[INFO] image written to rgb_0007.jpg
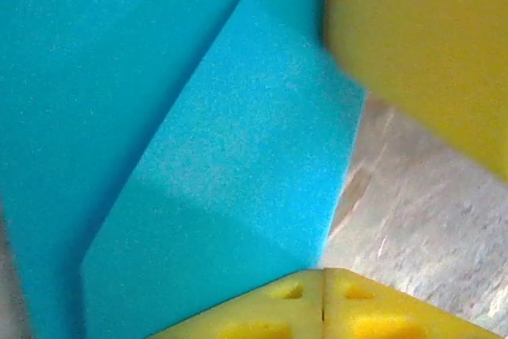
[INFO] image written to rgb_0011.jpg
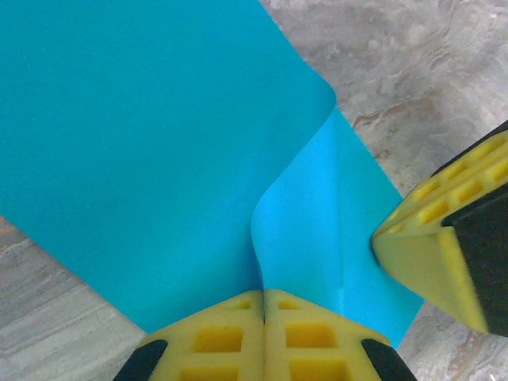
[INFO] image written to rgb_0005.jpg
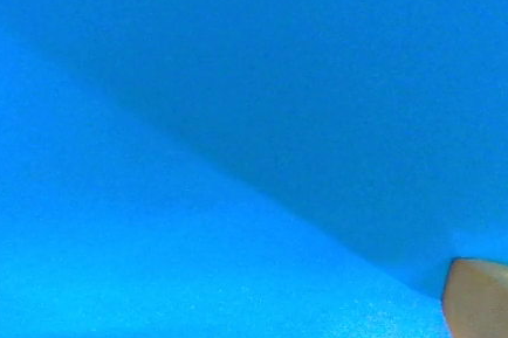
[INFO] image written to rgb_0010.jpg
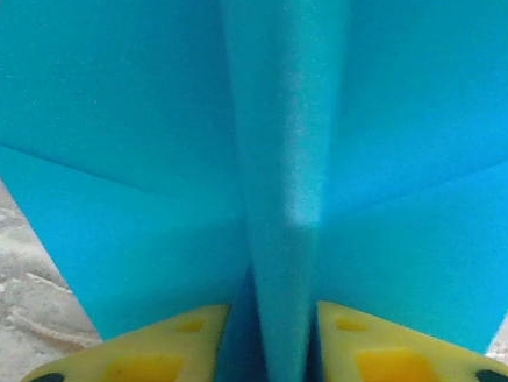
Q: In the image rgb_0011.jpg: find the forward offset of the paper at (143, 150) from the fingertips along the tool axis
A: approximately 0.015 meters
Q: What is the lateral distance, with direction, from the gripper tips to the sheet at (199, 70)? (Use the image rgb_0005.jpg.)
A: left 0.002 meters
